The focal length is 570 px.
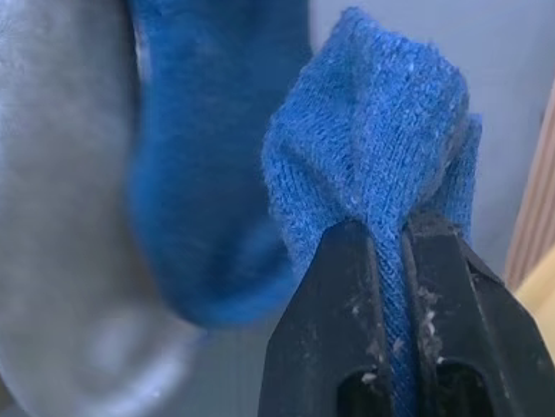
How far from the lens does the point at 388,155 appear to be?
0.09 meters

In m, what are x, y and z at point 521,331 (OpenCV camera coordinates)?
(0.030, 0.015, 0.066)

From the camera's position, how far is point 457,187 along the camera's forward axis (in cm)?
10.8

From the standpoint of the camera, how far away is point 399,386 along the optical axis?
6.8cm

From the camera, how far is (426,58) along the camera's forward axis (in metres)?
0.10

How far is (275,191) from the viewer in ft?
0.37

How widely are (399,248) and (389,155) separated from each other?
0.02 metres

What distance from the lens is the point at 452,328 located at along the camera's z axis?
0.211ft

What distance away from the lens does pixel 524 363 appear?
0.203 feet

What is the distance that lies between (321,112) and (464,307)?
56 mm

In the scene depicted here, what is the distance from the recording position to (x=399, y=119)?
96 millimetres

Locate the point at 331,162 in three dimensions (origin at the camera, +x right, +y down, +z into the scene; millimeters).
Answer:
(10, -8, 102)

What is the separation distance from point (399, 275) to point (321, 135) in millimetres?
38

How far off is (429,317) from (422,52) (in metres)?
0.05

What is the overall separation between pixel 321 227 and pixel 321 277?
2.3cm

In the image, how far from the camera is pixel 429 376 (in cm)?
6.3

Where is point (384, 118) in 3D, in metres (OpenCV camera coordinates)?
(0.019, -0.016, 0.097)

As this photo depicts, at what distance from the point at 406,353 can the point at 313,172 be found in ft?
0.14
